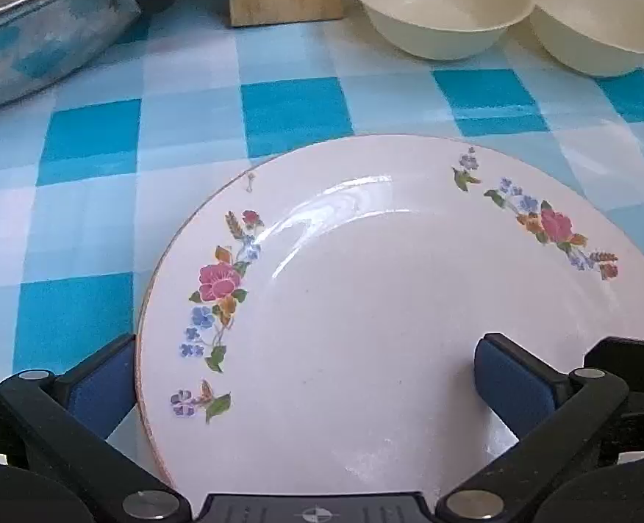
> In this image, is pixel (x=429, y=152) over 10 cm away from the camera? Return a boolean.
true
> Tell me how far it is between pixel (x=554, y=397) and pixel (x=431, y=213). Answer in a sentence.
I'd say 9.3 cm.
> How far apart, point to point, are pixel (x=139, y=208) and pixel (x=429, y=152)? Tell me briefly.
Best guess: 13.7 cm.
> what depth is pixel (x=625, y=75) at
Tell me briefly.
About 32.0 cm.
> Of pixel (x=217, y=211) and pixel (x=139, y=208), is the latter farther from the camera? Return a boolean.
true
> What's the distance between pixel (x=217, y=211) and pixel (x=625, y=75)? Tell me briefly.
30.5 cm
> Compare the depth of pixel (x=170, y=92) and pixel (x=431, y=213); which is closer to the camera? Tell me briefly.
Going with pixel (x=431, y=213).
